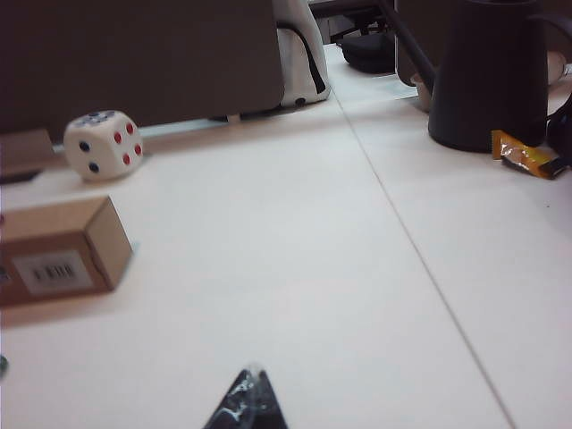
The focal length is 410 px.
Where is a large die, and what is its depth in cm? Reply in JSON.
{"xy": [103, 144], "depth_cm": 57.6}
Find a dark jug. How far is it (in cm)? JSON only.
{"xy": [496, 75], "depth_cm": 46.8}
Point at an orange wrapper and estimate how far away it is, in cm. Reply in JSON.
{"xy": [527, 155], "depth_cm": 45.5}
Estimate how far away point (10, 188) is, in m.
0.65
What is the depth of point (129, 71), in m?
0.69
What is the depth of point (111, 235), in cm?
38.7
